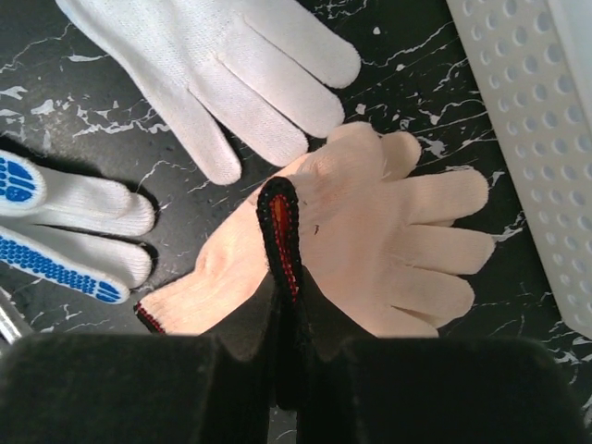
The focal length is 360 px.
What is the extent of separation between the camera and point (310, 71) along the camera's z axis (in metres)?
0.221

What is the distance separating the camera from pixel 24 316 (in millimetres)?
232

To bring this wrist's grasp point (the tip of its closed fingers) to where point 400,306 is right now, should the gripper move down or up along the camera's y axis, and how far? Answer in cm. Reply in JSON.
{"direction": "down", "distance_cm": 3.3}

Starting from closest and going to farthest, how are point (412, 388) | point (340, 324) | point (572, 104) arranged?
point (412, 388), point (340, 324), point (572, 104)

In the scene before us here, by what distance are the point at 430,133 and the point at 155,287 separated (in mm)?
205

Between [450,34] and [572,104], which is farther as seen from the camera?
[450,34]

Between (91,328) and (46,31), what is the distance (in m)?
0.185

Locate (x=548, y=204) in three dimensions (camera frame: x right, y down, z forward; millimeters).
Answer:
(150, -13, 215)

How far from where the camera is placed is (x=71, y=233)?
21.9cm

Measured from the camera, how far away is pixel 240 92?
0.718 feet

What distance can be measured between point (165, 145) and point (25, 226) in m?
0.091

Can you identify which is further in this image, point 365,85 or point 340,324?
point 365,85

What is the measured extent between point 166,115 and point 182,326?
129 millimetres

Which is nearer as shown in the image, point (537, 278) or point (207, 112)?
point (207, 112)

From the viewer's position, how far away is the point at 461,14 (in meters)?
0.214

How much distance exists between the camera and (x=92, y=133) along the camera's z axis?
222mm

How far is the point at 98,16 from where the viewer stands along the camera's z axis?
20.3 cm

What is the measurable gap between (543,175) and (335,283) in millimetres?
136

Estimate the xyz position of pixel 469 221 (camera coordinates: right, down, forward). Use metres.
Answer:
(0.117, -0.003, 0.244)

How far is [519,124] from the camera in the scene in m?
0.208

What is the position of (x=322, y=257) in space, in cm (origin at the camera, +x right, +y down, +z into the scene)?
(1.4, 1.8, 20.2)

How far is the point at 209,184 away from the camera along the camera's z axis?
0.230m

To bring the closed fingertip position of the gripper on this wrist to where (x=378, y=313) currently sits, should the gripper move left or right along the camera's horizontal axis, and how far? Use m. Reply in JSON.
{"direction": "right", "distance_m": 0.055}

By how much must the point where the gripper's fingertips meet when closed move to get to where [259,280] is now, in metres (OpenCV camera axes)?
(-0.020, 0.014, 0.072)

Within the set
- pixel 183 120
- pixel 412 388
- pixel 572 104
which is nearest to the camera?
pixel 412 388

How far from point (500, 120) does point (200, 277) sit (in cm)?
21.1

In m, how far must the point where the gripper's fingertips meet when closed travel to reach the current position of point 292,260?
0.036
